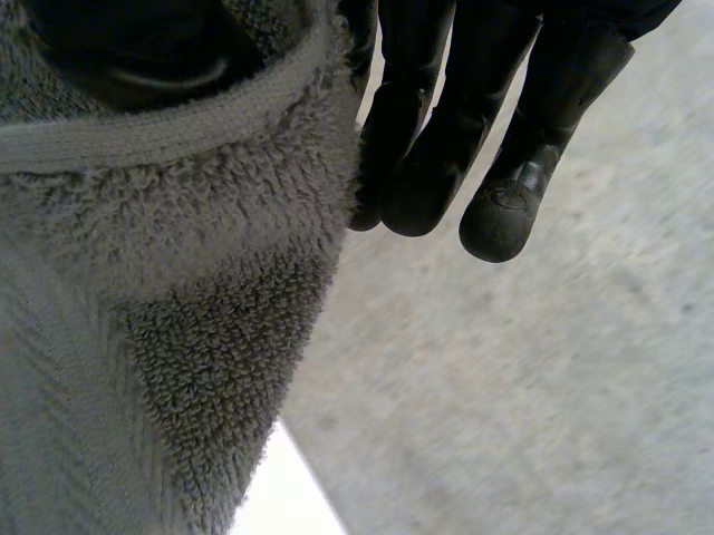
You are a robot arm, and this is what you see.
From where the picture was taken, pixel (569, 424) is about 60.2 centimeters away.
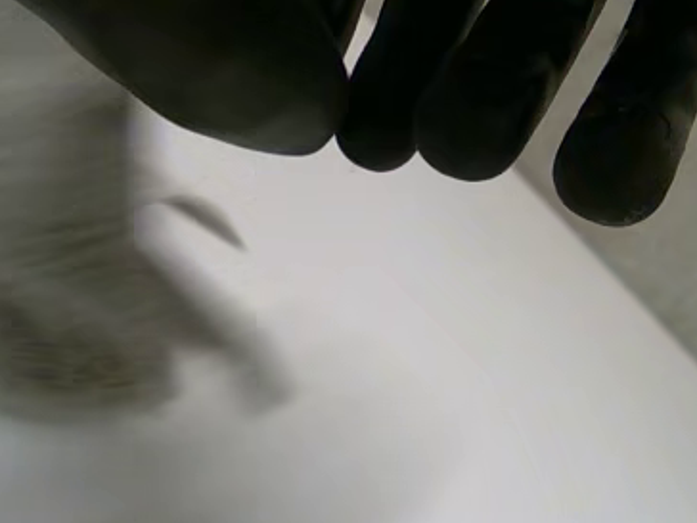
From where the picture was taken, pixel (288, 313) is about 38.6 centimeters away.
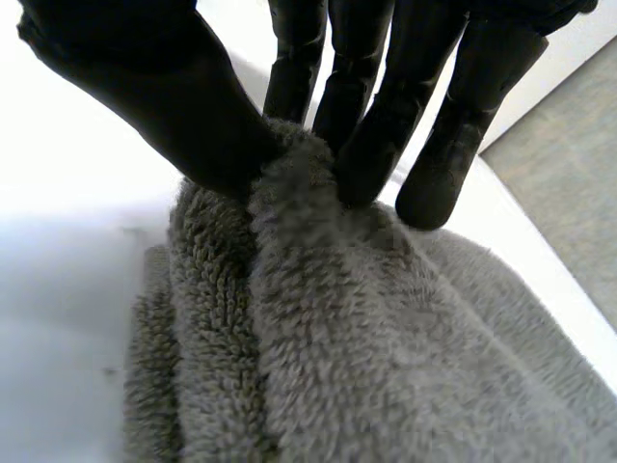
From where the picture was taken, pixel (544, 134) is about 75.4 centimeters away.
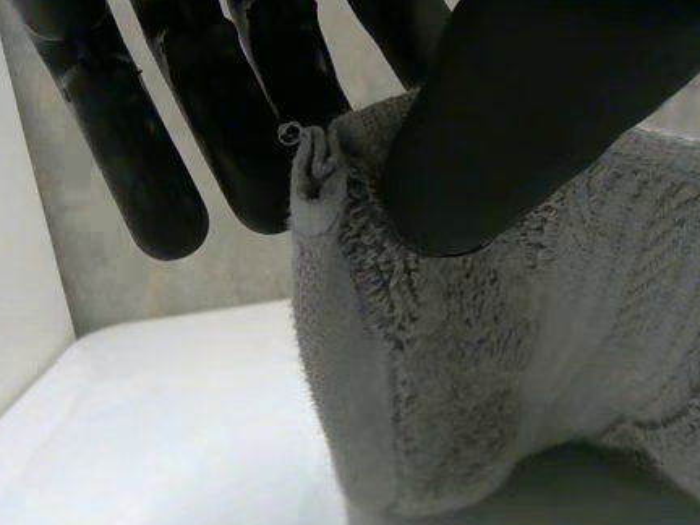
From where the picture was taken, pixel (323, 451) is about 39.4 centimeters away.
